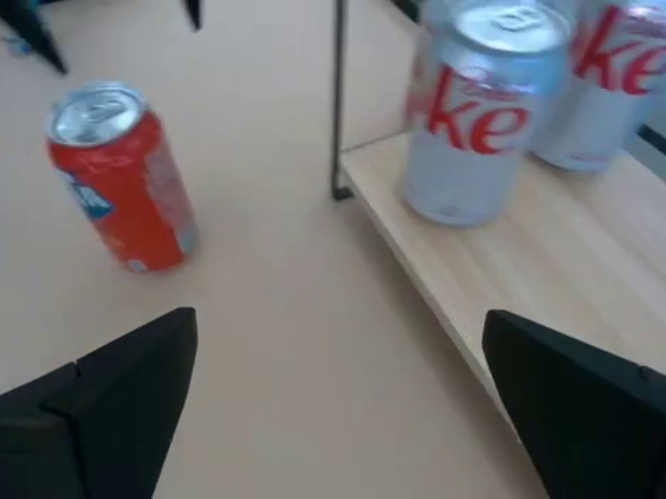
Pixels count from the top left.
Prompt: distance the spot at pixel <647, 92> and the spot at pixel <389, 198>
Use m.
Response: About 0.16 meters

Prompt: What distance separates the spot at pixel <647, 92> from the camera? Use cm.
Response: About 27 centimeters

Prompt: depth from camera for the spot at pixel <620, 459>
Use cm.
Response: About 7 centimeters

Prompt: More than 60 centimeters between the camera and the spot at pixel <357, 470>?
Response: No

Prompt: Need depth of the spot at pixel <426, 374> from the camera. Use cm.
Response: About 28 centimeters

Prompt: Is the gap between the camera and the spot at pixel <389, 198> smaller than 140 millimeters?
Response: No

